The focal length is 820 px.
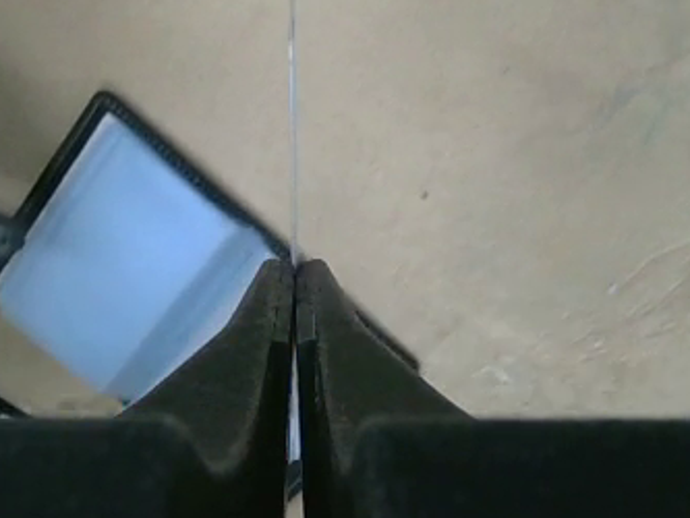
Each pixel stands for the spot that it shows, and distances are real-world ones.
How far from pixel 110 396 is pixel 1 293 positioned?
2.46 inches

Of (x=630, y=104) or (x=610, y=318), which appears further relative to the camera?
(x=610, y=318)

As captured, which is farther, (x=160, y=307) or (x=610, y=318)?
(x=160, y=307)

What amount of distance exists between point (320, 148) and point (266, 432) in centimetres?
21.8

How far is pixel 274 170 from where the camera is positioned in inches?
11.58

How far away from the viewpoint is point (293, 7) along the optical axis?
0.274 m

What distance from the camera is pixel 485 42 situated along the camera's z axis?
262 millimetres

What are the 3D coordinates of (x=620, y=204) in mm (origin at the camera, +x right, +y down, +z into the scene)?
(89, -18, 267)

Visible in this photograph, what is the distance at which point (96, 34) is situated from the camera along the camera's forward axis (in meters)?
0.296

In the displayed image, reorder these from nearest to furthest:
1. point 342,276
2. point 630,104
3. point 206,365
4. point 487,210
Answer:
point 206,365 < point 630,104 < point 487,210 < point 342,276

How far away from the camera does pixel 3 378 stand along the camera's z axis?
1.172 feet

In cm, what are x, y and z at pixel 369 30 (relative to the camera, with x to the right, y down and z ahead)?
(0.8, -7.7, 27.0)

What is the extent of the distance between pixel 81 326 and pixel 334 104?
0.135m

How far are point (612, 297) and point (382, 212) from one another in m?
0.082

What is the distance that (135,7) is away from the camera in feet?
0.947

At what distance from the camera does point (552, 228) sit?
0.902ft

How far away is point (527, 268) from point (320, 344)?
0.626 ft

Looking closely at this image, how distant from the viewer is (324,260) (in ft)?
0.983

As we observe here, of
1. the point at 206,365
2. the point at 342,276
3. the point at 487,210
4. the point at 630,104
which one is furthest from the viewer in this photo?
the point at 342,276

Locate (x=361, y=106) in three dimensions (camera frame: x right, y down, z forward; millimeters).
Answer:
(6, -53, 279)

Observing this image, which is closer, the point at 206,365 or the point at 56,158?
the point at 206,365

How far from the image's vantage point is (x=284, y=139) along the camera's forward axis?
289 millimetres

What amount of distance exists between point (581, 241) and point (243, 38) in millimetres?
135
